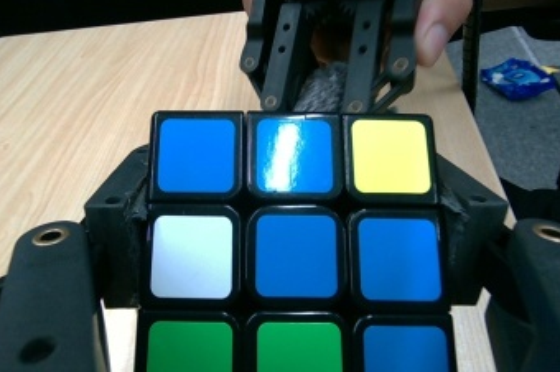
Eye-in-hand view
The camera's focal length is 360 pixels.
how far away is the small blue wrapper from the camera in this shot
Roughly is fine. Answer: roughly 52 inches
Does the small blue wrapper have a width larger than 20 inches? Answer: nope
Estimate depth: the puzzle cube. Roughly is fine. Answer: roughly 3 inches
